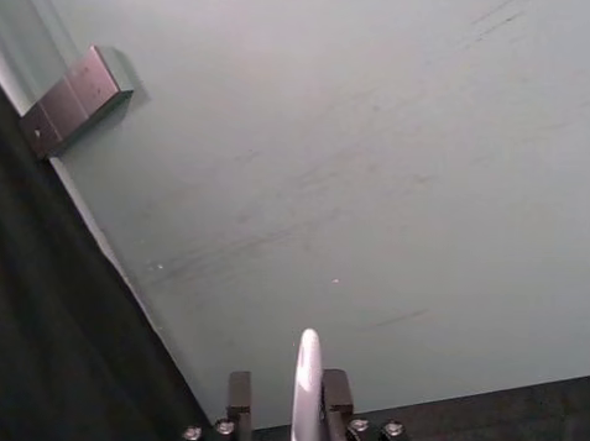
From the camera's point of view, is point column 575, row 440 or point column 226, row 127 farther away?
point column 226, row 127

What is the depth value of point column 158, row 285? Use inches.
37.2

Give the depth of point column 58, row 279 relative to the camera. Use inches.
35.6

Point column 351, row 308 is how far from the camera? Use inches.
31.2

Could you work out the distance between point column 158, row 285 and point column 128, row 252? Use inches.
3.6

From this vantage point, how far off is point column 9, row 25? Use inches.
34.0

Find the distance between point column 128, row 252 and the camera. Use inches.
37.3

